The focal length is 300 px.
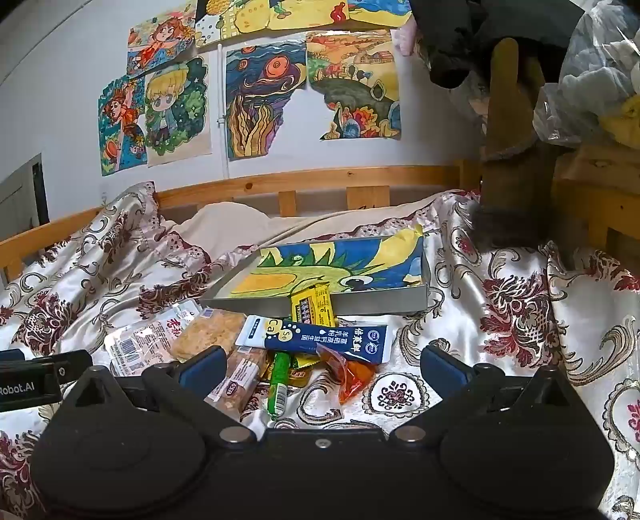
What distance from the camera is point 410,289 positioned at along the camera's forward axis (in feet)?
1.195

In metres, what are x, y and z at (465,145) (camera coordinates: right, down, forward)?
(0.427, -0.394, 0.768)

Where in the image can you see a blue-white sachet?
[316,336]

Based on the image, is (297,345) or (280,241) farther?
(280,241)

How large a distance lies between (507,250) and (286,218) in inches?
21.76

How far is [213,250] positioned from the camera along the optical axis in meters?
0.712

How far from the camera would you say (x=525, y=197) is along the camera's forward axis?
14.77 inches

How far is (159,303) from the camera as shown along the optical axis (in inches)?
19.24

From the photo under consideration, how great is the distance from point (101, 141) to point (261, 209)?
0.754 m

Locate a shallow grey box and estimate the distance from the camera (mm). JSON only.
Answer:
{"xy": [384, 304], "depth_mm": 380}

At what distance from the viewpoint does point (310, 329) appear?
0.323 metres

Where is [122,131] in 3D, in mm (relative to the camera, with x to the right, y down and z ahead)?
(-734, -529, 813)

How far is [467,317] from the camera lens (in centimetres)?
35.6

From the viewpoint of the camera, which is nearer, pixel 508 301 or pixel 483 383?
pixel 483 383

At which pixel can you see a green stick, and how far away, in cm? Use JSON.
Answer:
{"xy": [279, 380], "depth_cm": 29.5}

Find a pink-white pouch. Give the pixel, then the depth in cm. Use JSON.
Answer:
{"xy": [138, 340], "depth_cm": 34.4}

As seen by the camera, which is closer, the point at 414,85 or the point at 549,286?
the point at 549,286

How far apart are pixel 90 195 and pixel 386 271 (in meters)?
1.171

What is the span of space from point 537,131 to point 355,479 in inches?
15.73

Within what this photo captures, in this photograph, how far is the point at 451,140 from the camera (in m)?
0.770

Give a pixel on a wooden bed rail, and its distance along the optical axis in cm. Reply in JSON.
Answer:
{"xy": [320, 180], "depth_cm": 78.9}

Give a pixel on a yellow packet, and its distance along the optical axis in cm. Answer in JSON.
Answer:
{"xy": [314, 306], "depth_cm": 36.5}

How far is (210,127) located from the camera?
0.808 metres
